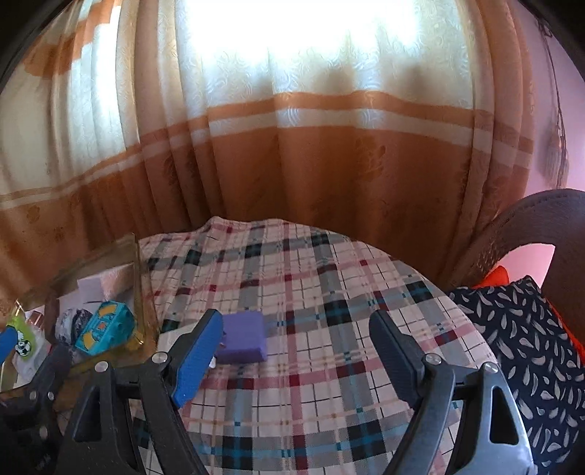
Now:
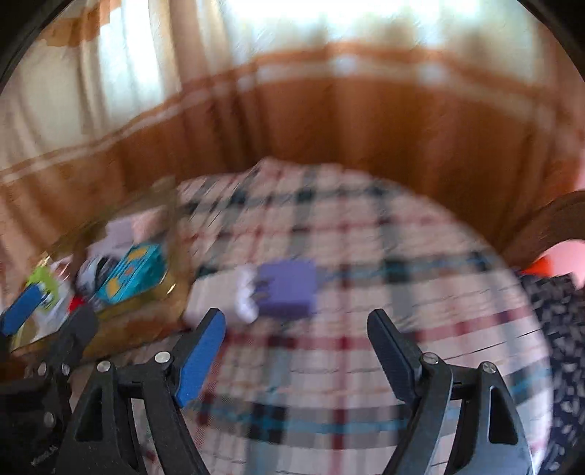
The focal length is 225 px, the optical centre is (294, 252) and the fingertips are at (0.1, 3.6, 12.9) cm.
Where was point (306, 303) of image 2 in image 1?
[259, 348]
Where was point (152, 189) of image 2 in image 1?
[116, 245]
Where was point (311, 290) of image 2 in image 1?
[263, 336]
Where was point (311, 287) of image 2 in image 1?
[263, 333]
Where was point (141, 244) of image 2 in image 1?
[110, 301]
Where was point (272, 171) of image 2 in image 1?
[223, 227]
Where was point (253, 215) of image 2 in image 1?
[207, 271]
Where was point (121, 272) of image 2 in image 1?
[95, 327]
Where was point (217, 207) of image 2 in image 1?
[174, 265]
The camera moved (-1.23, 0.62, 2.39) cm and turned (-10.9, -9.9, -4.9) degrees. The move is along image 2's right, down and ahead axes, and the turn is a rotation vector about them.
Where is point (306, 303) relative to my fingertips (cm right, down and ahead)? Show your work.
Same point in image 1: (259, 348)
Lens distortion: too large to triangulate
Estimated depth: about 13.8 cm
Right of the camera = (x - centre x) * depth / focal length = (306 - 294) * 13.8 / 225 = 0.7 cm
Down from the camera = (y - centre y) * depth / focal length = (303 - 252) * 13.8 / 225 = 3.1 cm
From the fingertips = (right, down, depth) - fingertips = (0.7, 3.1, 13.8) - (0.1, 3.6, 12.9) = (0.6, -0.5, 0.9) cm
Would closing now pinch that exact spot? maybe
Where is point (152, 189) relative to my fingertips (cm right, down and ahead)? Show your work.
Same point in image 1: (116, 245)
Lens distortion: too large to triangulate
Estimated depth: about 24.8 cm
Right of the camera: about -19.0 cm
Down from the camera: about -8.3 cm
From the fingertips = (right, down, depth) - fingertips = (-19.0, -8.3, 24.8) - (0.1, 3.6, 12.9) = (-19.1, -11.9, 11.9) cm
Would closing now pinch that exact spot? no
